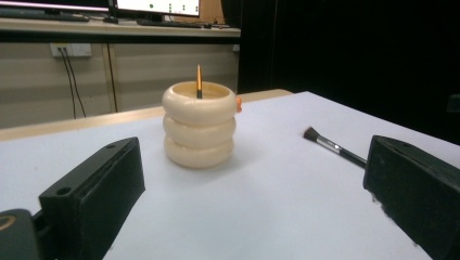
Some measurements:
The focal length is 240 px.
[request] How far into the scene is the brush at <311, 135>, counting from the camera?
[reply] 427 mm
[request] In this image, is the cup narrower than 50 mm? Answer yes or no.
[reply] no
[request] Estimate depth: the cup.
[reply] 286 mm
